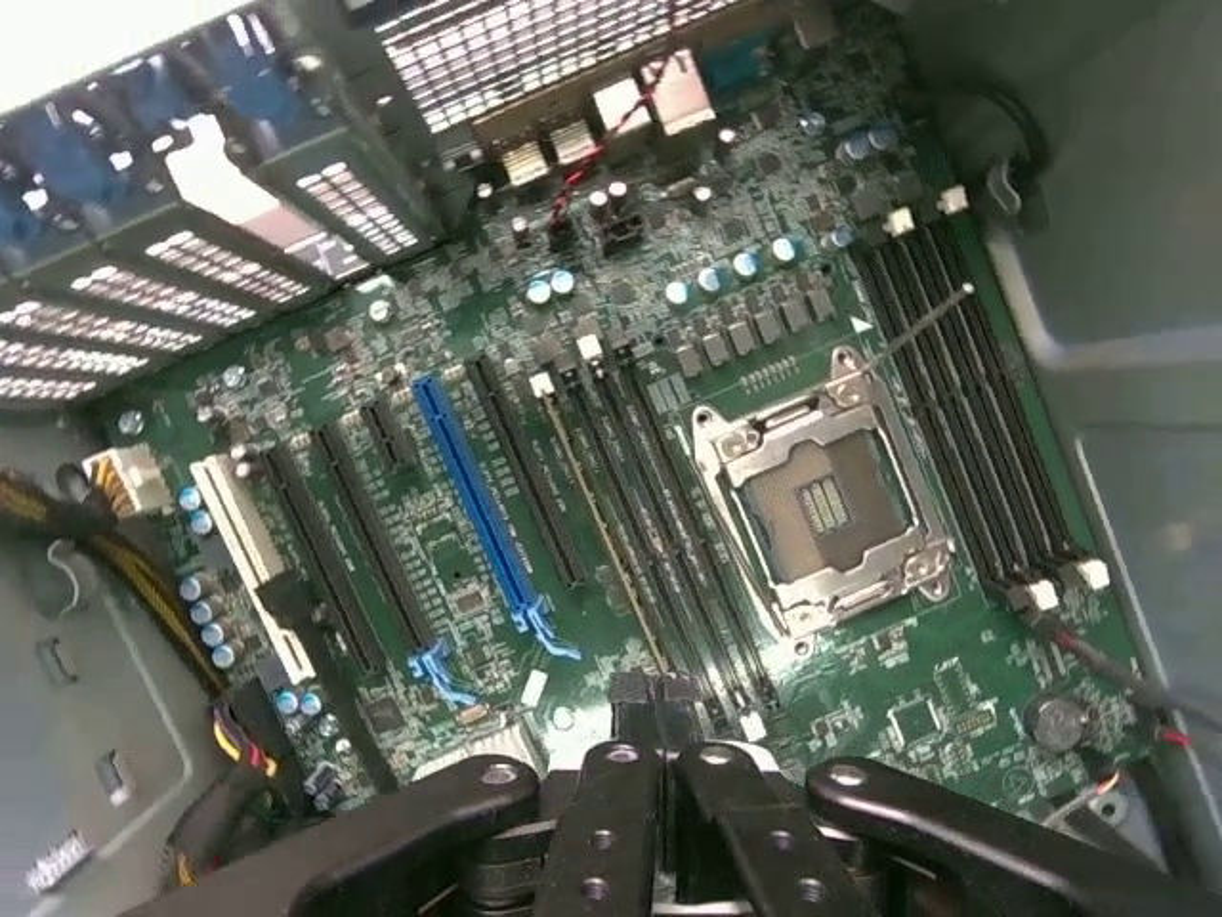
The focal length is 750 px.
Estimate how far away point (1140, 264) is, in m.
0.22
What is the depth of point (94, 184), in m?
0.15
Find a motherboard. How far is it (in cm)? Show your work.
Pixel: (655, 425)
Edges: (271, 698), (1023, 359)
Size in the image = √((1023 − 271)² + (698 − 359)²) = 825 px
True size ≈ 30.9 cm
Distance from the camera = focal length × true size / size in the image = 750 × 30.9 / 825 = 28.1 cm
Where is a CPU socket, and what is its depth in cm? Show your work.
Pixel: (821, 495)
Edges: (782, 404), (867, 609)
Size in the image = √((867 − 782)² + (609 − 404)²) = 222 px
True size ≈ 8.3 cm
Distance from the camera = focal length × true size / size in the image = 750 × 8.3 / 222 = 28.0 cm
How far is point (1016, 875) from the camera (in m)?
0.08
